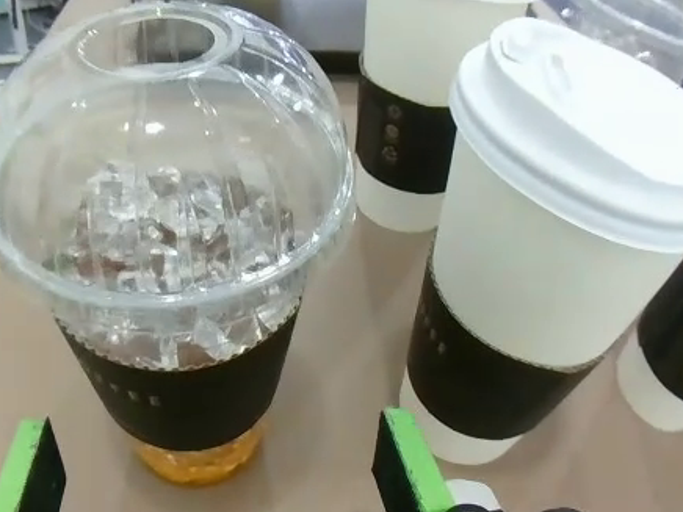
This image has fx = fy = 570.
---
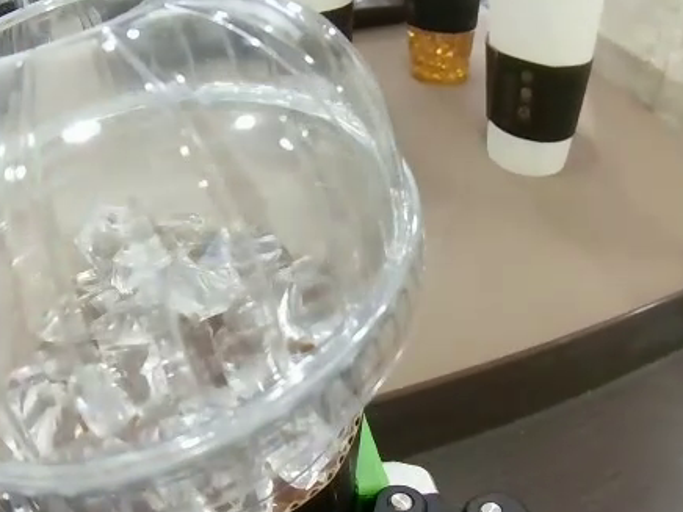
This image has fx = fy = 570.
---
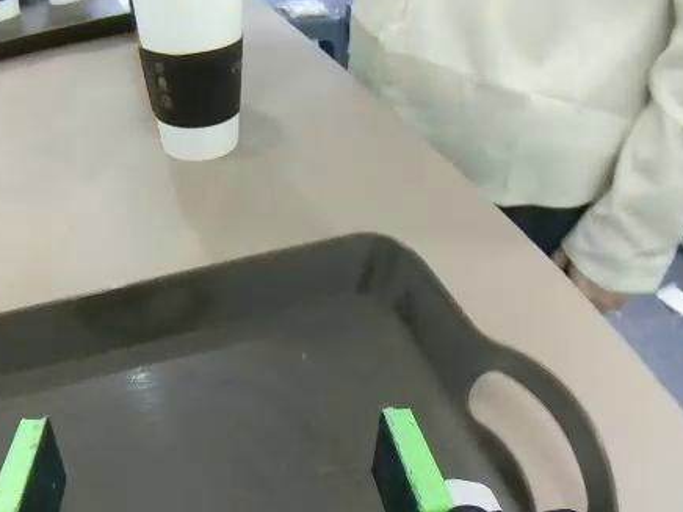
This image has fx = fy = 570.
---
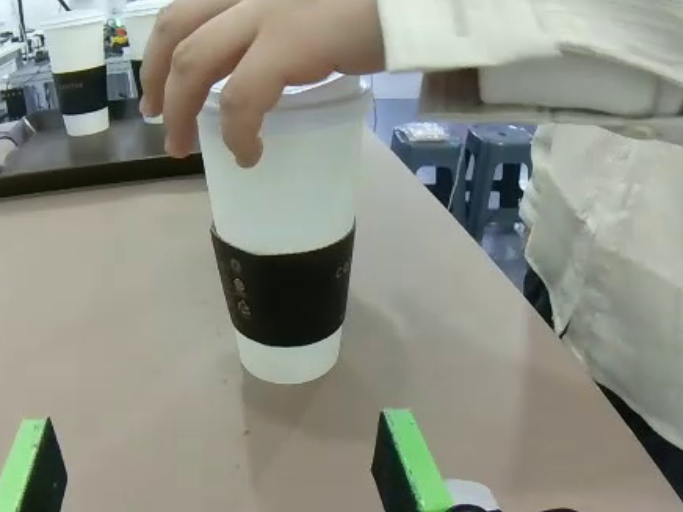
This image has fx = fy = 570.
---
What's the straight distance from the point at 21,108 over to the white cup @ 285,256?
2.449 metres
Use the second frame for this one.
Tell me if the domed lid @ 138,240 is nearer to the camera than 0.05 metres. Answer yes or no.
no
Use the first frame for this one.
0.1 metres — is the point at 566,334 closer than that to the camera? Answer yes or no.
no
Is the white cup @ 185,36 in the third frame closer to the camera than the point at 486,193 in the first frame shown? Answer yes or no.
no
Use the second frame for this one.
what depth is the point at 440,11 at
0.455 metres
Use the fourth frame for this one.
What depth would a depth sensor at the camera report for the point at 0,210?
0.518 metres
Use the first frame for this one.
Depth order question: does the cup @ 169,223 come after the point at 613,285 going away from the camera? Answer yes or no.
no
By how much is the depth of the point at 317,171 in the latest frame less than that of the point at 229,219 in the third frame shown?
0.108 metres
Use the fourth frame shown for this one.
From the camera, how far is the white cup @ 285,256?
0.269 metres
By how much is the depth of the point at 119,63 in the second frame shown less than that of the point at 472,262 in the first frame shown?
0.081 metres
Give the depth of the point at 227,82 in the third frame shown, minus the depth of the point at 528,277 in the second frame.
0.071 metres
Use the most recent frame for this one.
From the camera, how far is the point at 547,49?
0.171 metres
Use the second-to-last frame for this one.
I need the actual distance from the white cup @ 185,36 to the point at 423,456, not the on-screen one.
0.322 metres
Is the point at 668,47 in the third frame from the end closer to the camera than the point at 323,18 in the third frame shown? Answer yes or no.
yes
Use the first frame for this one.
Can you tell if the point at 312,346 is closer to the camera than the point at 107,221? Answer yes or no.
no
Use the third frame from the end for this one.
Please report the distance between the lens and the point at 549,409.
0.244 metres
